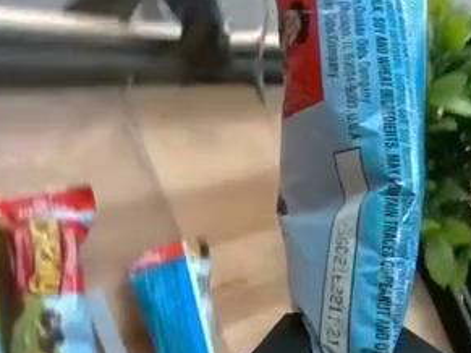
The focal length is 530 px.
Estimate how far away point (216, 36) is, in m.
0.31
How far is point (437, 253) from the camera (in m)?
0.28
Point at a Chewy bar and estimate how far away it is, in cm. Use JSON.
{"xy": [352, 0], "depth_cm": 8.8}
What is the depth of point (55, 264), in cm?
20.6
